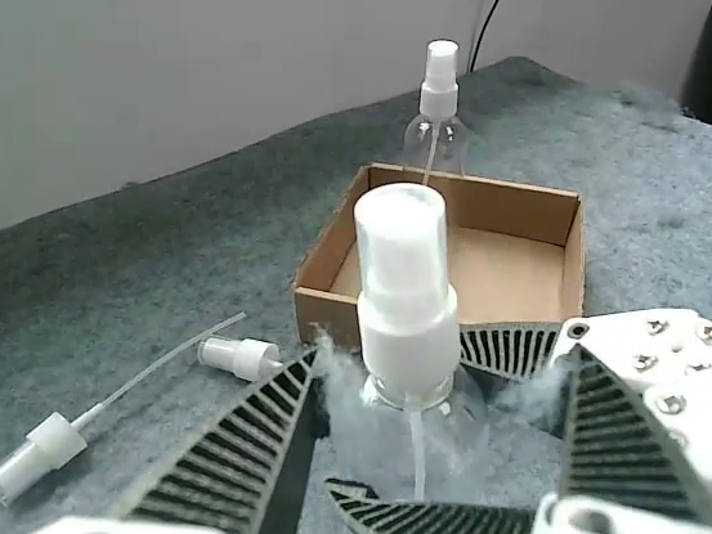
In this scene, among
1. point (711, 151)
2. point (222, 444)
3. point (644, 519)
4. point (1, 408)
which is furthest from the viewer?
point (711, 151)

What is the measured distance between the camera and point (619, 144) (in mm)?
589

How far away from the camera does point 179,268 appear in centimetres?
44.8

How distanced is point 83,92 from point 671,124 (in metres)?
0.577

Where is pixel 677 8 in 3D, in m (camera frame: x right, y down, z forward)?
(0.563, -0.452, 1.010)

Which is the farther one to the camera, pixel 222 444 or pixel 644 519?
pixel 222 444

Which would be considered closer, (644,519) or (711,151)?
(644,519)

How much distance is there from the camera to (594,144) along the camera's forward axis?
0.590 metres

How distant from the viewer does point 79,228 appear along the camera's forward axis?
495 mm

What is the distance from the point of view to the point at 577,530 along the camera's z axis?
0.244 ft

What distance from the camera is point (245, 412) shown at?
10.7 cm

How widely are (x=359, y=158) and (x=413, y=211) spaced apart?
48.8cm

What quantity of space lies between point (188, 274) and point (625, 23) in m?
0.842

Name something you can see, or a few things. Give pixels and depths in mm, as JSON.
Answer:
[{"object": "bottle", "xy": [406, 308], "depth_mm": 112}]

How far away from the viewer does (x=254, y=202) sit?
521mm

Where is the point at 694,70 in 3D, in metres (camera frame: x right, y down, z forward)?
(0.687, -0.399, 1.173)

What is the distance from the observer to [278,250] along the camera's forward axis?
462 mm

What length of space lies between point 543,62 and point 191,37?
1.804 feet
